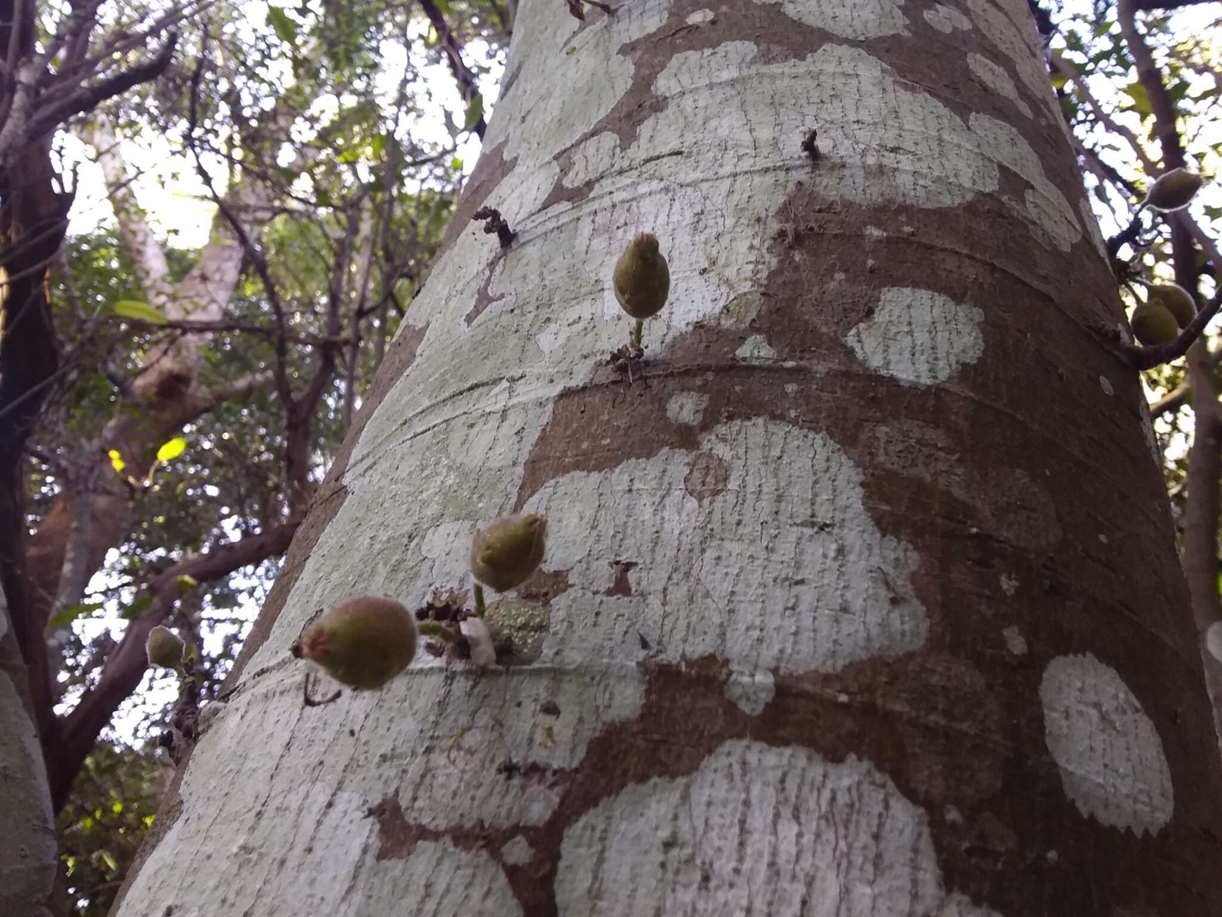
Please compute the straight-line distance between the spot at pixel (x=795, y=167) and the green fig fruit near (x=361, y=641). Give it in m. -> 0.227 m
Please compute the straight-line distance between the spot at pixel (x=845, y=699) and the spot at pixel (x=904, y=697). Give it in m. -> 0.015 m
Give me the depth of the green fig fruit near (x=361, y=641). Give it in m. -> 0.336 m
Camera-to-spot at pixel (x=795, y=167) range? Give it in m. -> 0.467 m
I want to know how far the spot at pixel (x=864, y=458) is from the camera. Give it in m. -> 0.384 m
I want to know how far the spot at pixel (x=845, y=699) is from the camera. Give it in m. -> 0.343 m
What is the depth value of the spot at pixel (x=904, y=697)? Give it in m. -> 0.344 m
